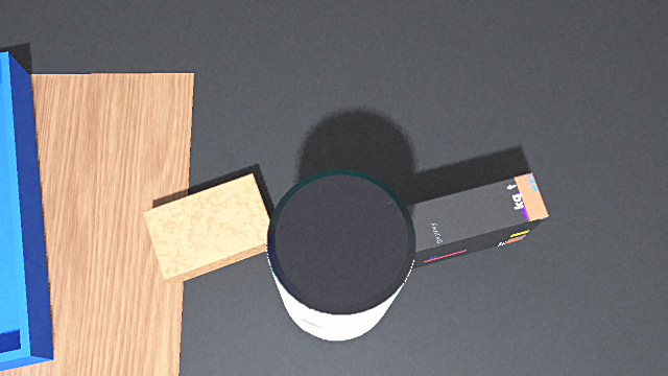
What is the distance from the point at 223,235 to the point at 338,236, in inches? 4.8 inches
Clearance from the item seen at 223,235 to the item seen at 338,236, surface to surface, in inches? 0.4 inches
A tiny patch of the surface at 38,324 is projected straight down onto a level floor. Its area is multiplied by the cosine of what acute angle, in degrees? 90°
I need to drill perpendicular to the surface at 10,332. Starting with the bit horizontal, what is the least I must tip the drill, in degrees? 90°
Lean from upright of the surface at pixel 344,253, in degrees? 90°
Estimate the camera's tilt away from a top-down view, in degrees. 18°
